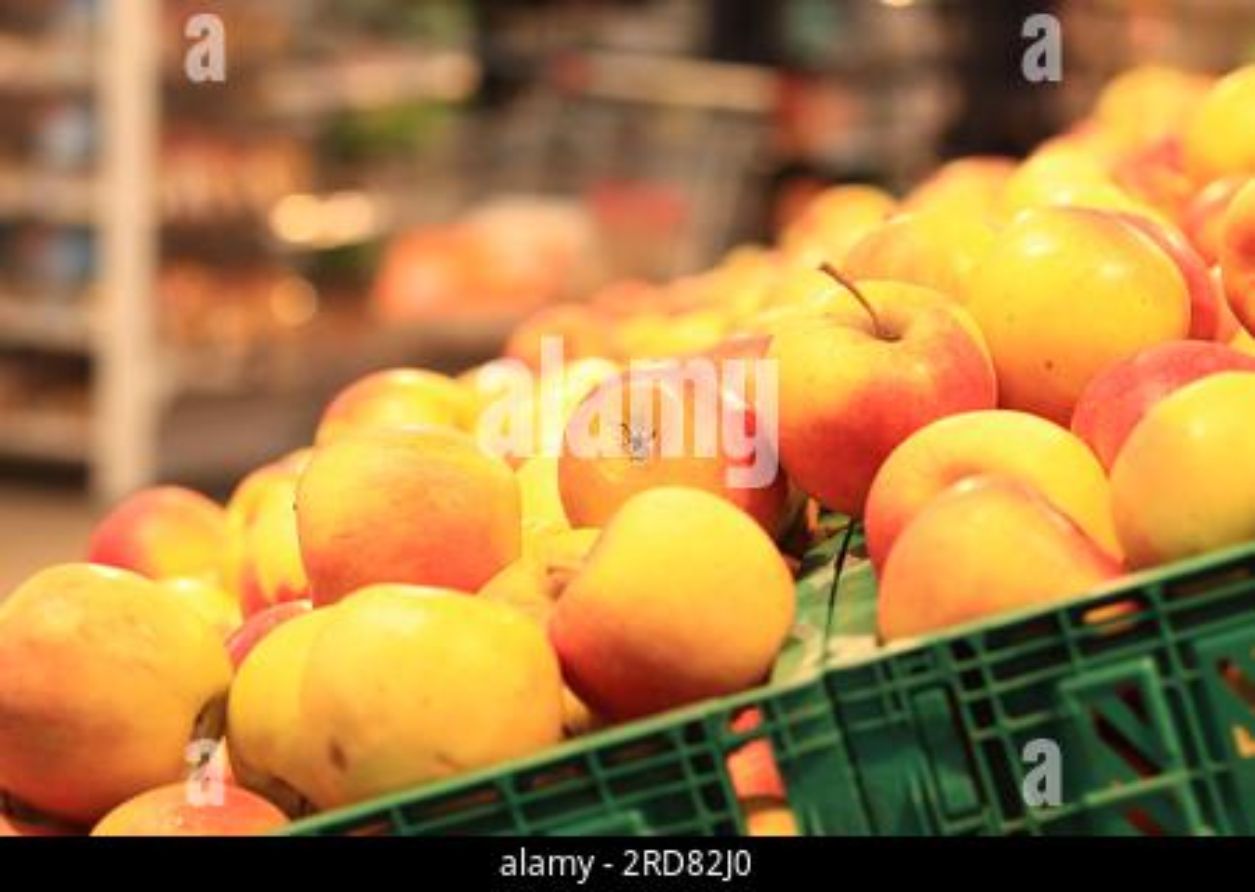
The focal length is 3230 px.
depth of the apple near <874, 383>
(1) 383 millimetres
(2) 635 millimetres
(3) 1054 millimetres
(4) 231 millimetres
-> (3)
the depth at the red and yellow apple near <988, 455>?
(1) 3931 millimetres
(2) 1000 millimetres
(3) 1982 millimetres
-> (2)
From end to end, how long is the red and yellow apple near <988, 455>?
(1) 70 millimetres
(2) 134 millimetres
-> (1)
